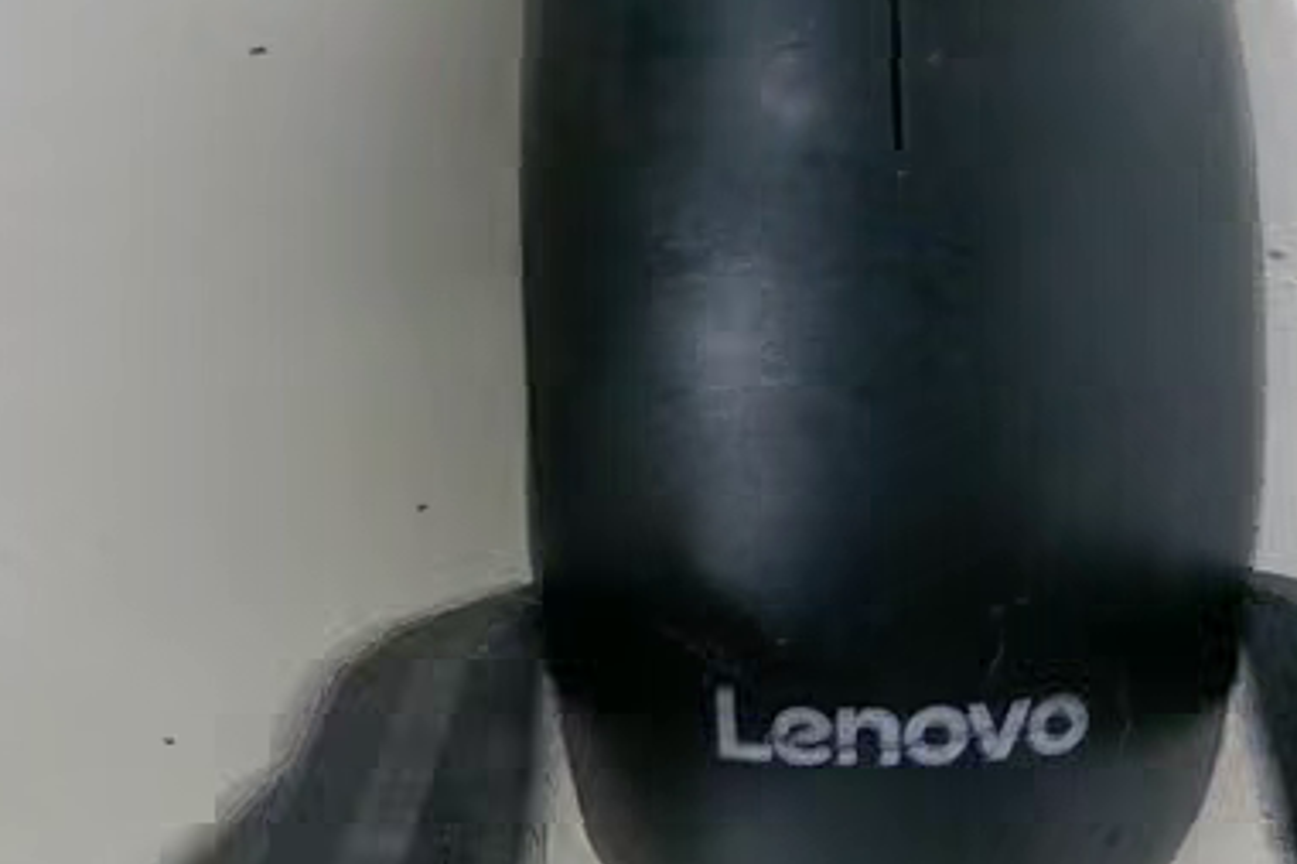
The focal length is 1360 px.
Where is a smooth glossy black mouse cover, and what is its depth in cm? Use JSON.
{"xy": [892, 244], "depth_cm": 8.9}
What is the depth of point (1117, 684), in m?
0.091
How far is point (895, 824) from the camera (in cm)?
9.0
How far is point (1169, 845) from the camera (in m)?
0.101
